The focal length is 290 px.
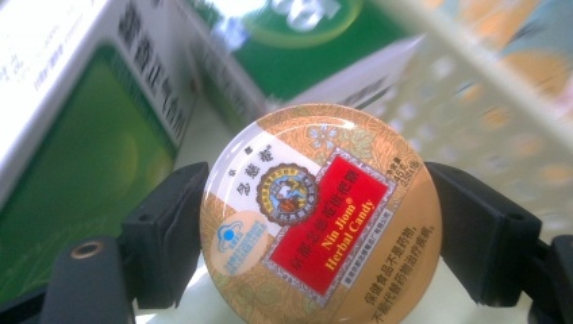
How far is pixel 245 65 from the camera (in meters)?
0.11

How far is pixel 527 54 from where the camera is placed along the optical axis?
0.760 feet

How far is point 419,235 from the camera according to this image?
0.254 feet

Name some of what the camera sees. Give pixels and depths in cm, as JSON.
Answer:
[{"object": "round candy tin", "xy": [322, 216], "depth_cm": 7.6}]

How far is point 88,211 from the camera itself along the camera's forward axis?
0.327 ft

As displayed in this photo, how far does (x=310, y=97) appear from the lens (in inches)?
4.23

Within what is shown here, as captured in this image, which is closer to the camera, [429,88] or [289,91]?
[289,91]

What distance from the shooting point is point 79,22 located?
89 millimetres

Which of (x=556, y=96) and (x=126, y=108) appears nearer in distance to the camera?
(x=126, y=108)

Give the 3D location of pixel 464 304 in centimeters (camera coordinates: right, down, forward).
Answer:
(9.2, 7.4, 15.1)

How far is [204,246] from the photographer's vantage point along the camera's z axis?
77mm

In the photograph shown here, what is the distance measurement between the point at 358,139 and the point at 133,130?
0.304 feet

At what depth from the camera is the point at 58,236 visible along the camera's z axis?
0.288ft

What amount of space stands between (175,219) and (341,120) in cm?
5.0

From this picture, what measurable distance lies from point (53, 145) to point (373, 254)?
0.303 ft

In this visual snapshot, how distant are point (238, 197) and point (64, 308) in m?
0.04

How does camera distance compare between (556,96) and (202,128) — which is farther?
(556,96)

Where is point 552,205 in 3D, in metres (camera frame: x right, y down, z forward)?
(0.105, 0.017, 0.116)
